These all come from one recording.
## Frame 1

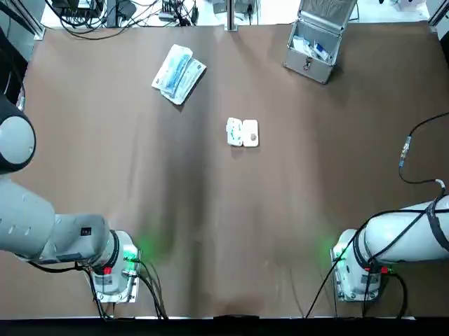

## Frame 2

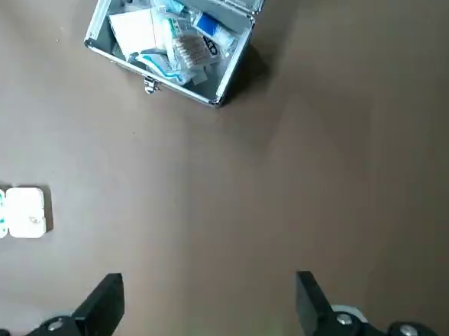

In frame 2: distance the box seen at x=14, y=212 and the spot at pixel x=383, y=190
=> About 31.8 in.
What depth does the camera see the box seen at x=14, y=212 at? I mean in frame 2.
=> 25.2 in.
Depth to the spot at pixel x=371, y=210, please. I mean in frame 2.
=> Somewhere near 25.7 in.
